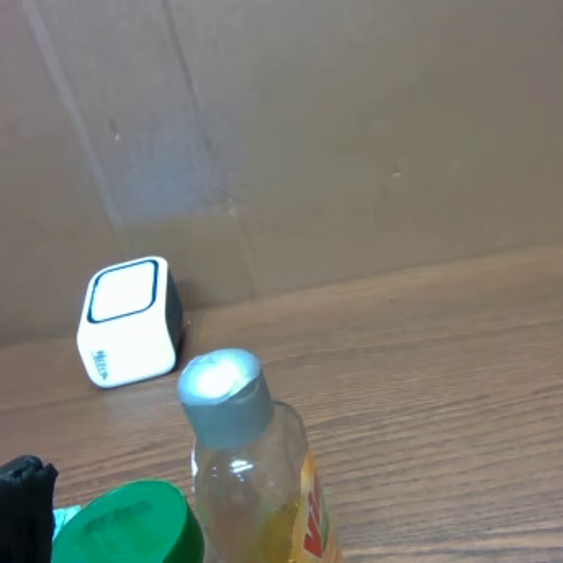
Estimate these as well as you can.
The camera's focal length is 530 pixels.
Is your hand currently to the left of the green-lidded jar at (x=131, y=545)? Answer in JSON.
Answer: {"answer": false}
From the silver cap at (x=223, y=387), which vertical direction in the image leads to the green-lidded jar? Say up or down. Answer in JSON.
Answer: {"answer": "down"}
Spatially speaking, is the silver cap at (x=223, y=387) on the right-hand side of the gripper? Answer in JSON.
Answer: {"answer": false}
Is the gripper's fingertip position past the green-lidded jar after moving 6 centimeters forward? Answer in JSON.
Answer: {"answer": false}
